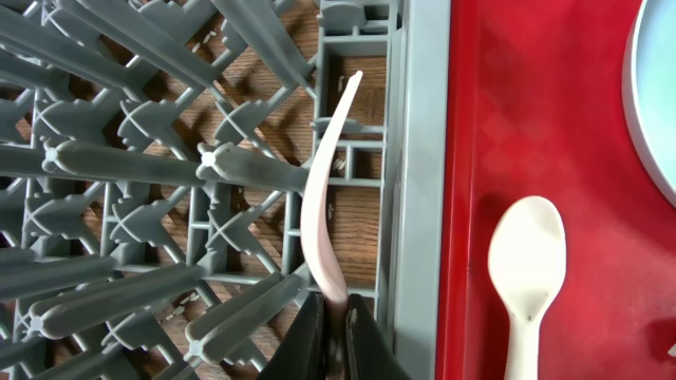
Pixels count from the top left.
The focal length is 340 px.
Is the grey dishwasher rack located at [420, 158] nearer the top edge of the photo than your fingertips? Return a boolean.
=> True.
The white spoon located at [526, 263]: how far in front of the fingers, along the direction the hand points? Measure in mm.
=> Around 58 mm forward.
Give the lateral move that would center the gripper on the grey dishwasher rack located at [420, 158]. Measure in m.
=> I'd say 0.020 m to the right.
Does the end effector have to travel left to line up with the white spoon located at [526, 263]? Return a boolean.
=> False
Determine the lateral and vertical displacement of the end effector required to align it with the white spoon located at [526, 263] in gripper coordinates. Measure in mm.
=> Move the gripper 89 mm to the right and 28 mm down.
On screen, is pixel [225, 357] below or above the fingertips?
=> In the shot, pixel [225, 357] is below the fingertips.
